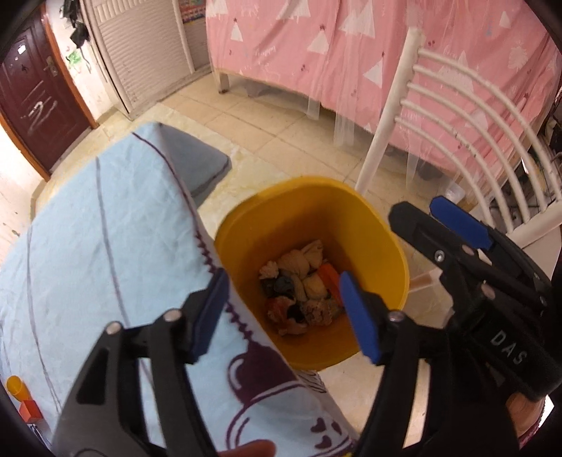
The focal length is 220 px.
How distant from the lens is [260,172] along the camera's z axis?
3.688 feet

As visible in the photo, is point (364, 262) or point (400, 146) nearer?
point (364, 262)

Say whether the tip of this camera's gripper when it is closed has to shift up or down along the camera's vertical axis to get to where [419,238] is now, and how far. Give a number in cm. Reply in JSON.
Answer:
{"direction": "up", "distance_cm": 2.7}

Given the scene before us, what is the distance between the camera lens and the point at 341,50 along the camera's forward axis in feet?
2.551

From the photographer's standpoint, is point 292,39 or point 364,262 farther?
point 292,39

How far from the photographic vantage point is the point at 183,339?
0.063 meters

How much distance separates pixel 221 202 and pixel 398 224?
101.3 centimetres

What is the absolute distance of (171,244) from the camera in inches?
5.14

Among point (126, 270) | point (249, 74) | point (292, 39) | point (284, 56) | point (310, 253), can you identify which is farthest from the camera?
point (249, 74)

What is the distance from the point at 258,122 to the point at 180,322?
1.444 meters

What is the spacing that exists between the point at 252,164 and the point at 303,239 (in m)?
0.845

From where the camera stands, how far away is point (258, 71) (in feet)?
3.712

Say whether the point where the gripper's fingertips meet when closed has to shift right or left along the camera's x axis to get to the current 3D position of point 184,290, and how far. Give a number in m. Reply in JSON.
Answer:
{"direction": "left", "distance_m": 0.060}

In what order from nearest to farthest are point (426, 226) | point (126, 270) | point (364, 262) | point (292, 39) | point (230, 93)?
1. point (426, 226)
2. point (126, 270)
3. point (364, 262)
4. point (292, 39)
5. point (230, 93)

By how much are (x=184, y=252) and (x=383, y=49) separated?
1.071 m

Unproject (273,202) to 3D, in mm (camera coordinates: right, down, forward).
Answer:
(-15, -26, 288)

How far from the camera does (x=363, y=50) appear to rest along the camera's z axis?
2.347 feet

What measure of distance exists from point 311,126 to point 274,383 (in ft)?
4.599

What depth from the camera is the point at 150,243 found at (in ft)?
0.428

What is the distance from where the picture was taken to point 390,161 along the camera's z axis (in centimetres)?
113.6

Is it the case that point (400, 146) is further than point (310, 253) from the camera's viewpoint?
Yes

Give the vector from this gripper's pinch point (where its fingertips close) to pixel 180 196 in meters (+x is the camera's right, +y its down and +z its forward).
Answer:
(-0.080, -0.054, 0.021)

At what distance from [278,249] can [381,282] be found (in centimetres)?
20.0

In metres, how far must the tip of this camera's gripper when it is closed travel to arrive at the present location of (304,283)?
0.310

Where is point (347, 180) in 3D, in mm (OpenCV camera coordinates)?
(332, -221, 1100)

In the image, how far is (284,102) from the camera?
1.343 metres

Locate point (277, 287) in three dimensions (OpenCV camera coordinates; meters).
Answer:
(-0.014, 0.127, 0.411)
